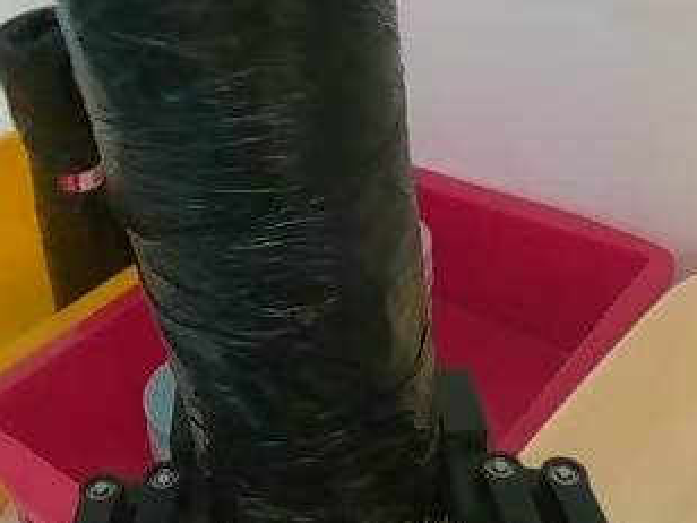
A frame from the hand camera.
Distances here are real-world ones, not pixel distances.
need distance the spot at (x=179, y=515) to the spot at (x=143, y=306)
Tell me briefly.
I'd say 233 mm.
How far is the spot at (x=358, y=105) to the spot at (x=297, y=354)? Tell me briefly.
Close to 38 mm.
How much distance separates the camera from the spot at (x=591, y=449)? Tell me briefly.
Close to 320 mm.
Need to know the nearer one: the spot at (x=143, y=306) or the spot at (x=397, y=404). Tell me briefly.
The spot at (x=397, y=404) is in front.
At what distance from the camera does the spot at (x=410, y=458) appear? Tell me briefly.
Somewhere near 148 mm.
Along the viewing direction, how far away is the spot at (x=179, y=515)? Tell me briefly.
About 146 mm.
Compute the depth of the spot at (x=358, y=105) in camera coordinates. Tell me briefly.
That's 114 mm.
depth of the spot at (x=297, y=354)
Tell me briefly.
That's 130 mm.
